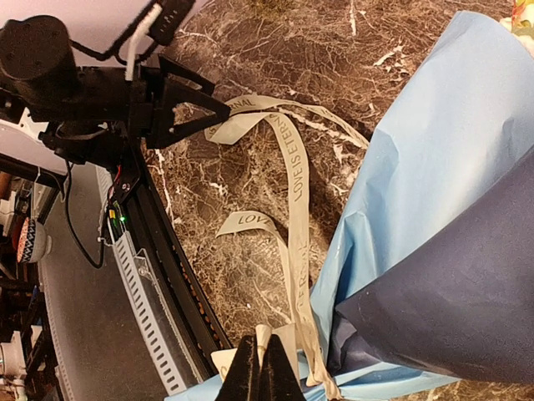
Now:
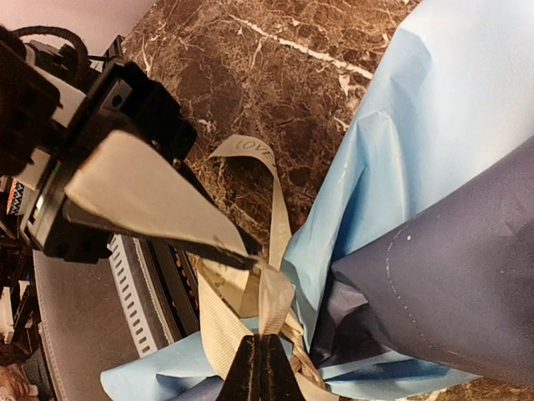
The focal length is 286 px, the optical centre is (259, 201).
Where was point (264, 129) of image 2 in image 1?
[271, 193]
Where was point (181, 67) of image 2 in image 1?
hidden
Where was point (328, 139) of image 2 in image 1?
[327, 203]
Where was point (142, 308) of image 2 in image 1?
[169, 351]
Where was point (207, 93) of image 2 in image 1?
[216, 158]
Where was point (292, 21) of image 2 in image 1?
[289, 90]
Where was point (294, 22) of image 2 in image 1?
[291, 92]
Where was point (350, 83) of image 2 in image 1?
[343, 152]
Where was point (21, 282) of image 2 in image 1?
[34, 327]
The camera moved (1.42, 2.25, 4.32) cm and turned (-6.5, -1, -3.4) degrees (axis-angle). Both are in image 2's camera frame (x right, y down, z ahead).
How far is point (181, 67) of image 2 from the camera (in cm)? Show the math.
Match in image 1: hidden, so can't triangulate
Estimated depth ≈ 32.8 cm
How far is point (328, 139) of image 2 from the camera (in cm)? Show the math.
Match in image 1: (327, 203)
Lens distortion: small
Corrected for the turn = (327, 203) rotated by (6.5, 1, 3.4) degrees = (333, 175)
Shift in y = 175 − 139 = 36 px
Pixels from centre = 175 − 201 = -26 px
Depth = (focal length × move down − pixels from centre × move ahead) ÷ shift = (286 × 2.25 − (-26) × 4.32) ÷ 36 = (643.5 − (-112.32)) ÷ 36 = 755.82 ÷ 36 = 21.0 cm
